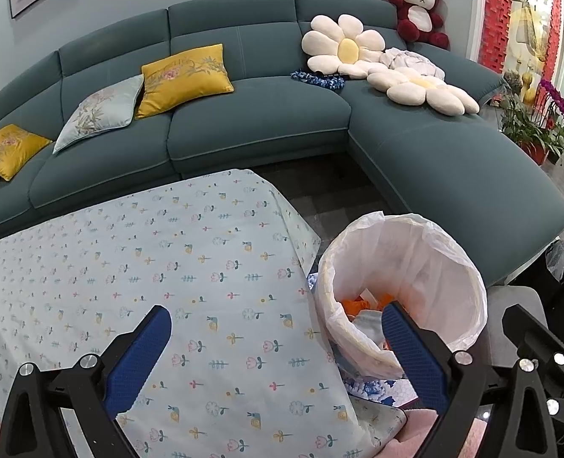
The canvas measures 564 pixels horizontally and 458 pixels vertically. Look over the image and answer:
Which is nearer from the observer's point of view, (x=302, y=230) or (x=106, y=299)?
(x=106, y=299)

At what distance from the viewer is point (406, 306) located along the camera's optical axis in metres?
0.48

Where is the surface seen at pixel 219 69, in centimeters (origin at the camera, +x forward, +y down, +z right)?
(96.3, -69.4, -26.6)

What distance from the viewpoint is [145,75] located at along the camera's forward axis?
0.99 metres

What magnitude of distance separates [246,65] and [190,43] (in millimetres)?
340

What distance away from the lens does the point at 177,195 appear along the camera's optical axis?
1.640ft

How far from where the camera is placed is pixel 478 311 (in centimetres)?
27.5

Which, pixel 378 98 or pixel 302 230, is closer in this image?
pixel 302 230

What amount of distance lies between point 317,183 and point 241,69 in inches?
27.55

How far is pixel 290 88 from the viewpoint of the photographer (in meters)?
0.97

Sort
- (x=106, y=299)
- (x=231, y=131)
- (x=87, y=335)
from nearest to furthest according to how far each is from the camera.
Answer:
(x=87, y=335)
(x=106, y=299)
(x=231, y=131)

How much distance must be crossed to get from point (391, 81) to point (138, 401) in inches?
47.62

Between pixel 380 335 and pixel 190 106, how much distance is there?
99.2cm

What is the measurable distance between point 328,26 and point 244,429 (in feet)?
5.22

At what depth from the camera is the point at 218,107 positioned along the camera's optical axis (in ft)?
2.88

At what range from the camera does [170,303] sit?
1.116 feet

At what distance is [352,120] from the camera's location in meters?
0.91

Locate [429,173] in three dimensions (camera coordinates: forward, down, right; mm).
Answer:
(607, -148, 394)

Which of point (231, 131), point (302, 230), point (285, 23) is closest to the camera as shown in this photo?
point (302, 230)

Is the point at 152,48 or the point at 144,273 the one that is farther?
the point at 152,48

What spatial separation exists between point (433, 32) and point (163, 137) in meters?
1.78

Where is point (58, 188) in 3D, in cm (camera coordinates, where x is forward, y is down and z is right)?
(74.5, -16.1, -88.6)

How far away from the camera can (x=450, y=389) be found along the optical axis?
0.06 m
